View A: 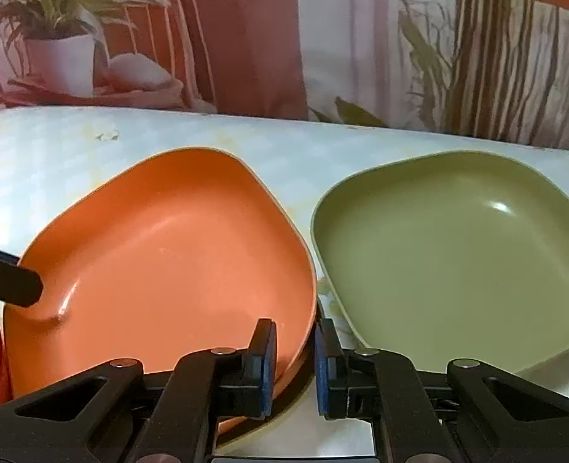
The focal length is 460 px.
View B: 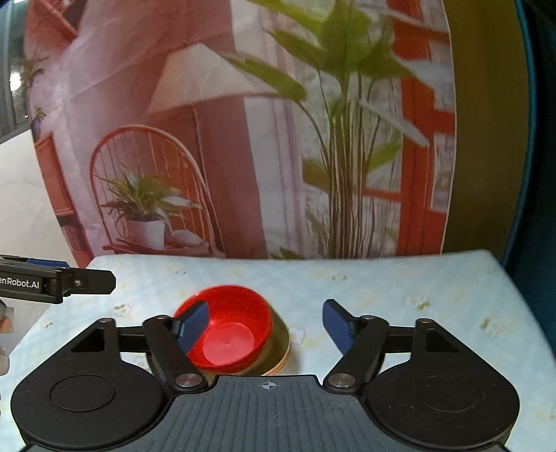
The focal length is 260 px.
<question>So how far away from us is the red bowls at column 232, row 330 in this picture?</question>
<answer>318 mm.</answer>
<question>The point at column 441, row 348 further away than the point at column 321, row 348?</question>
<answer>No.</answer>
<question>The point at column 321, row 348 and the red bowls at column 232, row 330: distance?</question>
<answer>116 mm.</answer>
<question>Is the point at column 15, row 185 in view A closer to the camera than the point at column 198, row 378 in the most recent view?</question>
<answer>No.</answer>
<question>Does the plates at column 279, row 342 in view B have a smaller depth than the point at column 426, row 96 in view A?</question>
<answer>Yes.</answer>
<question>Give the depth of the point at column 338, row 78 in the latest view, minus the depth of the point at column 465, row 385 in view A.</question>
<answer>286 mm.</answer>
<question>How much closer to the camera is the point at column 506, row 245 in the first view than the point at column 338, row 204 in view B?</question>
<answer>249 mm.</answer>
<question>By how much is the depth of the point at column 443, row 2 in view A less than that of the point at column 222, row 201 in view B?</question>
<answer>230 mm.</answer>
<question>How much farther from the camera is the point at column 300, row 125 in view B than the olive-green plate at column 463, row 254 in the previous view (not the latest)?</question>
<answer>191 mm.</answer>
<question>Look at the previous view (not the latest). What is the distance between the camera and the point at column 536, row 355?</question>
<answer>184 mm.</answer>
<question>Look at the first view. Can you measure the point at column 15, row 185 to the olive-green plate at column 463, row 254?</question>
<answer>361 mm.</answer>
